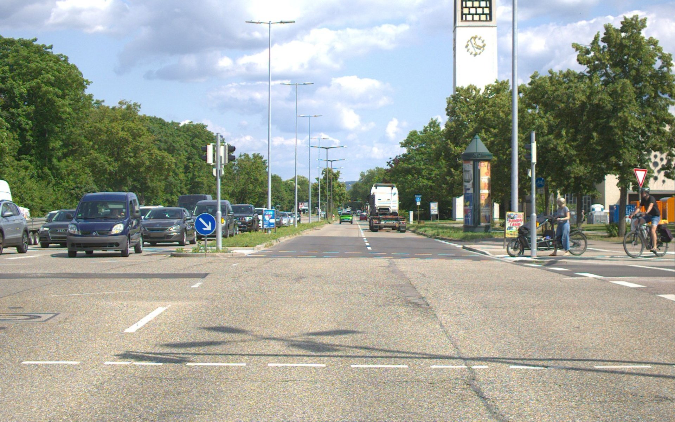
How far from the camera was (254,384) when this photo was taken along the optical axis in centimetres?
951

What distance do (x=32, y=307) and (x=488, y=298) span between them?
244 inches

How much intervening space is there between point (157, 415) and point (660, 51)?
160ft

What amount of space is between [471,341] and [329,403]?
3892 mm

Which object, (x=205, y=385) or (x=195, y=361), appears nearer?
(x=205, y=385)

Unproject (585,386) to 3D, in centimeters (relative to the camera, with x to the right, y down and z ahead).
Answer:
(197, 140, 948)

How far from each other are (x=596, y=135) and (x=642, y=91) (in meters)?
4.15

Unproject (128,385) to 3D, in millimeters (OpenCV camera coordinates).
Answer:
(-1611, 1384, 9370)

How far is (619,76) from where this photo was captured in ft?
179

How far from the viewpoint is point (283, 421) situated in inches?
317

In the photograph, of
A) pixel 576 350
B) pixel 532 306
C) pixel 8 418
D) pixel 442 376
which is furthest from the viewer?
pixel 532 306

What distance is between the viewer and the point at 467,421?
26.7 ft

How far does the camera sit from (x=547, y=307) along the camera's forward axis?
15.7m

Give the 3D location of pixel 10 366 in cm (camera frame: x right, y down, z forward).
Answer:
(-278, 136, 1029)

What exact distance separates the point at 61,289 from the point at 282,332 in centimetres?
647

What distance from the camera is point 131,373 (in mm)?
9942

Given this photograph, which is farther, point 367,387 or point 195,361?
point 195,361

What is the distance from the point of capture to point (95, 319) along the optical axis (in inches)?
542

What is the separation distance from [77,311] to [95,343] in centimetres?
315

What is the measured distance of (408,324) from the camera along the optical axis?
13.7m

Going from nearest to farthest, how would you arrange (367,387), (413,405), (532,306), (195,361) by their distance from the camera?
(413,405) < (367,387) < (195,361) < (532,306)

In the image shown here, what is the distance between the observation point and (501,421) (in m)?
8.09

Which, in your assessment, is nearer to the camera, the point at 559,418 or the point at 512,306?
the point at 559,418
